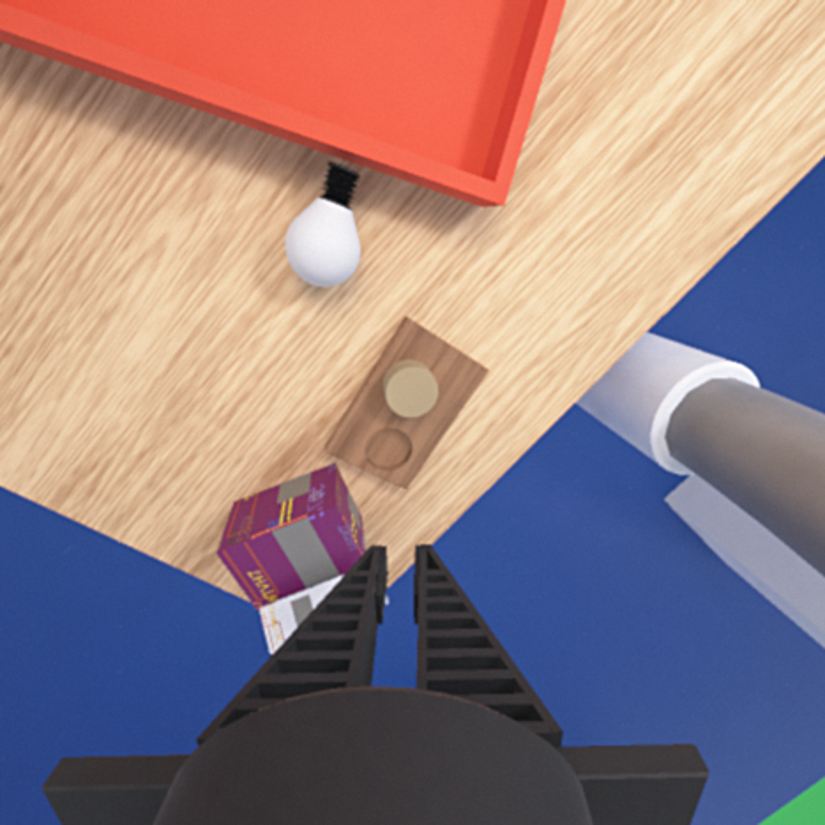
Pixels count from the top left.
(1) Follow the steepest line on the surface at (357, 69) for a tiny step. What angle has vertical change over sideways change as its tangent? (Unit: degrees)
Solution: 0 deg
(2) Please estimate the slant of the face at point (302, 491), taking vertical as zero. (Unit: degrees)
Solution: 0 deg
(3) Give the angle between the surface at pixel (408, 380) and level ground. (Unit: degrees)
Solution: 1 deg
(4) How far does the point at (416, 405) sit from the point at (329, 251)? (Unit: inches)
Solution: 4 inches
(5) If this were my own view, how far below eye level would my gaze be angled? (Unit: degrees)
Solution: 66 deg
